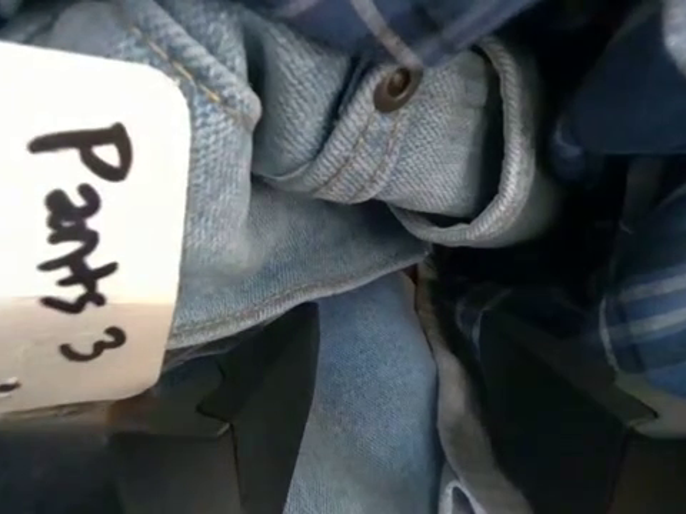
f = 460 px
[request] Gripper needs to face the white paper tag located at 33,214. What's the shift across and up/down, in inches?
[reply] left: 1.7 and up: 1.7
